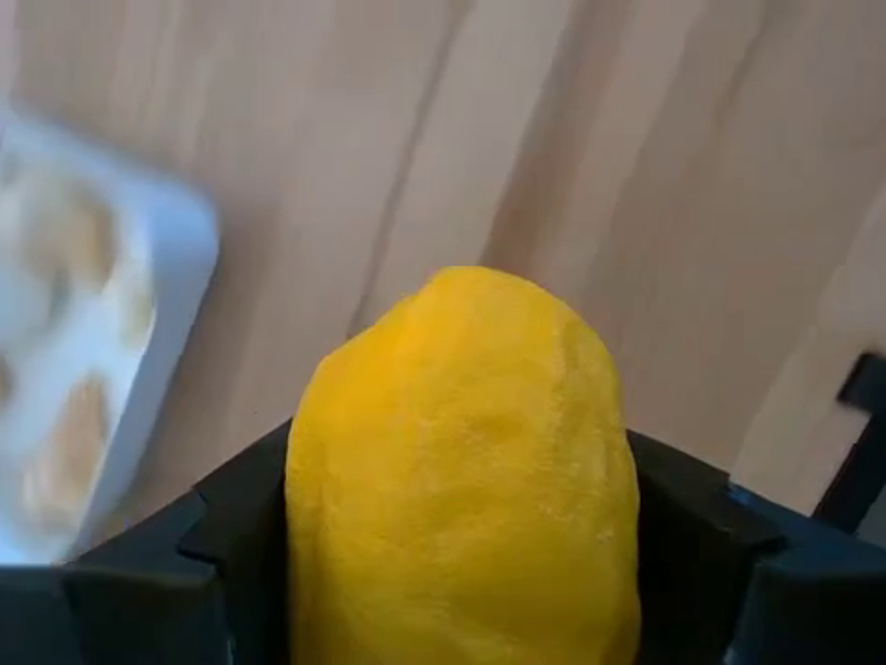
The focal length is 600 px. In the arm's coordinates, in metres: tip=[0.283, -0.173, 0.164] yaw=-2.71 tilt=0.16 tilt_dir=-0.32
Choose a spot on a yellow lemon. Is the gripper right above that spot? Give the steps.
Yellow lemon: at (458, 460)
Spot straight below the gripper: (434, 442)
Error right in the image: about 0.004 m
Error up in the image: about 0.014 m (measured parallel to the ground, though from here the point appears below the landing spot)
Image right, in the arm's axes = (cos(yaw), sin(yaw)) = (cos(-2.71), sin(-2.71)) = (-0.908, -0.418)
Image up, in the arm's axes = (-sin(yaw), cos(yaw)) = (0.418, -0.908)
Move = error right * image right + error up * image up = 0.004 * (-0.908, -0.418) + 0.014 * (0.418, -0.908) = (0.002, -0.014) m
Target = tip + move = (0.283, -0.173) + (0.002, -0.014) = (0.285, -0.187) m
Length of the move = sqrt(0.002^2 + (-0.014)^2) = 0.014 m
Lined up (within 0.02 m)? 0.014 < 0.02, so yes
